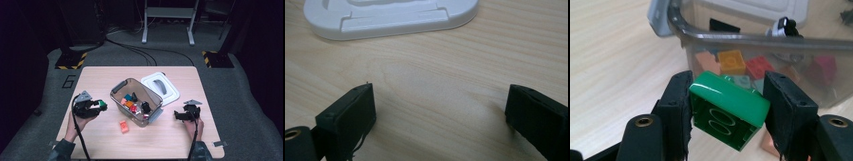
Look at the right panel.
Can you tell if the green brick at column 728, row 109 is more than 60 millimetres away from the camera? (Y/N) Y
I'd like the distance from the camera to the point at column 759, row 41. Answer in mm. I'd say 148 millimetres.
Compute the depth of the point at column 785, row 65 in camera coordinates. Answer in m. It's roughly 0.182 metres from the lens.
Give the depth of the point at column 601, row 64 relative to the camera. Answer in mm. Around 288 millimetres.
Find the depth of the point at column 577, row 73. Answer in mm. It's roughly 276 millimetres from the lens.
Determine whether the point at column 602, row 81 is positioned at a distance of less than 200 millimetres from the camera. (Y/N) N
